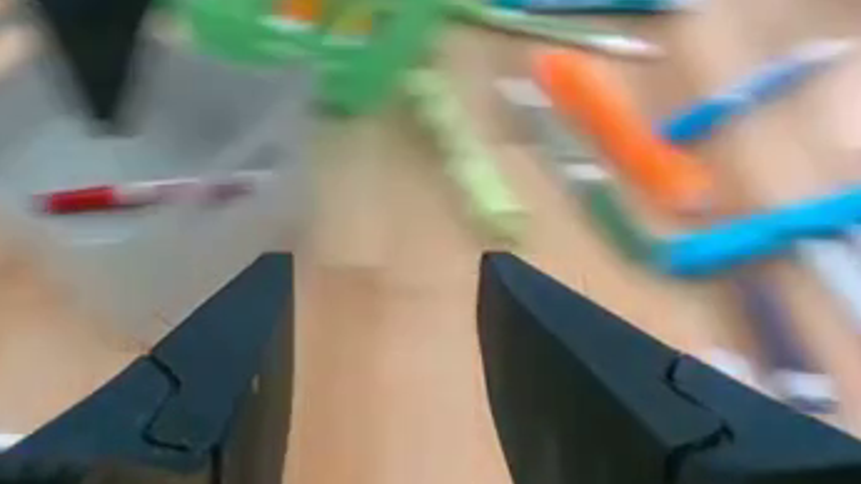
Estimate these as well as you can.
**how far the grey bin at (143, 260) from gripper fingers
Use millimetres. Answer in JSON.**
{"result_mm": 217}

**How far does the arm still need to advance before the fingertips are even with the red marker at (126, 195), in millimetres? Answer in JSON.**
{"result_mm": 297}

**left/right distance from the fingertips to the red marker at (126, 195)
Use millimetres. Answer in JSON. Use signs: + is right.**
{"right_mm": -112}

